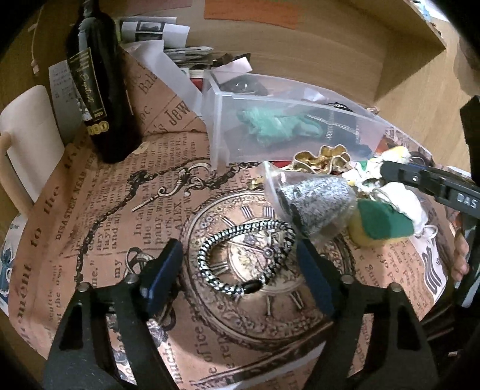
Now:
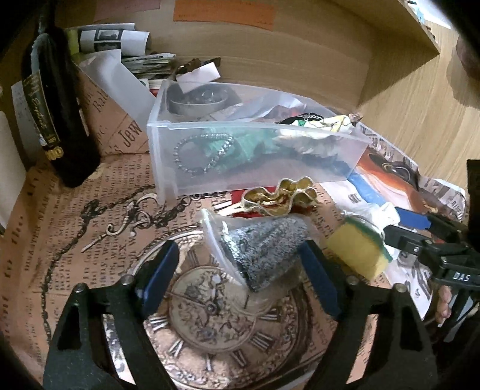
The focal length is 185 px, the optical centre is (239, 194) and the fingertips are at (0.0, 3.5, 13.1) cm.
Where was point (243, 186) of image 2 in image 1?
[285, 158]
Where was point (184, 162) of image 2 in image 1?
[239, 131]
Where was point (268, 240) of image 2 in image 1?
[317, 189]
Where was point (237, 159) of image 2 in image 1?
[278, 136]
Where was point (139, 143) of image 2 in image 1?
[185, 122]
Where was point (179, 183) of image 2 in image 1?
[232, 151]
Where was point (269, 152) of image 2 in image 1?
[304, 134]
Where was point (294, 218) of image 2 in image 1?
[336, 177]
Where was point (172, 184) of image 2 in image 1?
[225, 152]
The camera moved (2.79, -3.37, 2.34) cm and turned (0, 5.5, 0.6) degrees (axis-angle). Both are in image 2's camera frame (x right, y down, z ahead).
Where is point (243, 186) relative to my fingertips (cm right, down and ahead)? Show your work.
Same point in image 1: (285, 158)
Lens distortion: small
Without the rotation = (285, 158) rotated by (0, -5.5, -0.6) degrees = (266, 158)
Parallax in y = 158 - 186 = -28 px
Pixels from centre = 158 - 194 = -36 px
Depth = (focal length × move down - pixels from centre × move ahead) / parallax = (185 × (-3.37) - (-36) × 2.34) / (-28) = (-623.45 - (-84.24)) / (-28) = -539.21 / (-28) = 19.3 cm
Right of the camera = (x - centre x) × depth / focal length = (243 - 239) × 19.3 / 185 = 0.4 cm
Down from the camera = (y - centre y) × depth / focal length = (186 - 194) × 19.3 / 185 = -0.8 cm
From the fingertips = (right, down, depth) - fingertips = (0.4, -0.8, 19.3) - (0.0, 3.5, 13.1) = (0.4, -4.3, 6.2) cm
Between the fingers? no
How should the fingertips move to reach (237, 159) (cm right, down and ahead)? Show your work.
Same point in image 1: (278, 136)
Lens distortion: too large to triangulate
Estimated depth ≈ 15.6 cm
Right of the camera = (x - centre x) × depth / focal length = (237 - 239) × 15.6 / 185 = -0.2 cm
Down from the camera = (y - centre y) × depth / focal length = (159 - 194) × 15.6 / 185 = -3.0 cm
From the fingertips = (right, down, depth) - fingertips = (-0.2, -3.0, 15.6) - (0.0, 3.5, 13.1) = (-0.2, -6.5, 2.5) cm
Between the fingers? no
